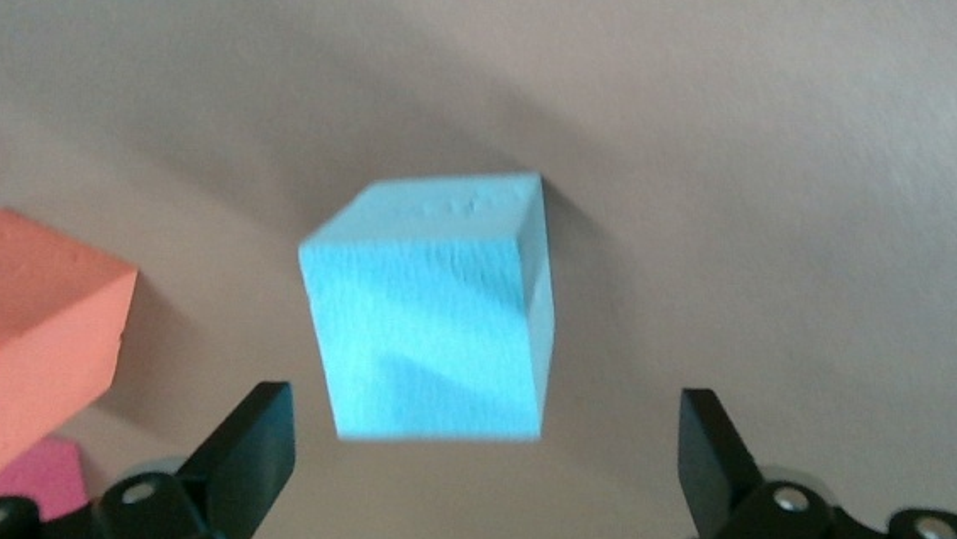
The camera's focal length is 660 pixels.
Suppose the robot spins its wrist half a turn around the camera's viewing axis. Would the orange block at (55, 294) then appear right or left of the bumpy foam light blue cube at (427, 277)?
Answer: right
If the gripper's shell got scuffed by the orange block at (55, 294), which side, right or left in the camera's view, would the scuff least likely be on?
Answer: right
